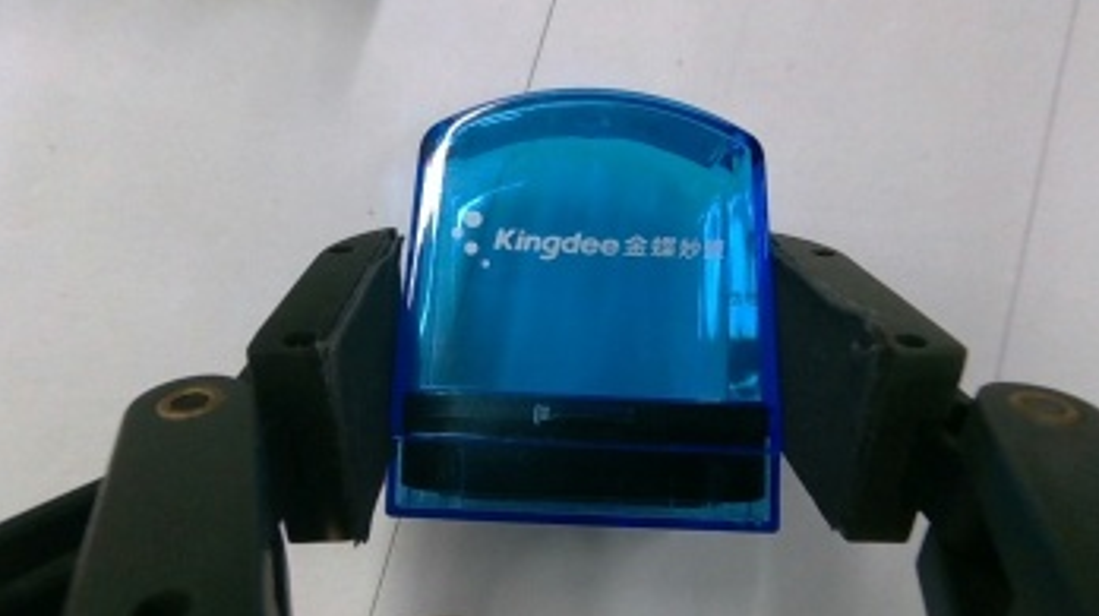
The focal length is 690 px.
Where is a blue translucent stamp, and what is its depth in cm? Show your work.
Location: (588, 402)
Edge pixels: (582, 523), (599, 94)
Apparent span = √((599 − 582)² + (523 − 94)²) = 429 px
True span ≈ 6.1 cm
Depth = focal length × true span / apparent span = 690 × 6.1 / 429 = 9.8 cm
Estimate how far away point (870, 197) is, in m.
0.12
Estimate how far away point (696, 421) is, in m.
0.09
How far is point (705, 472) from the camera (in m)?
0.09
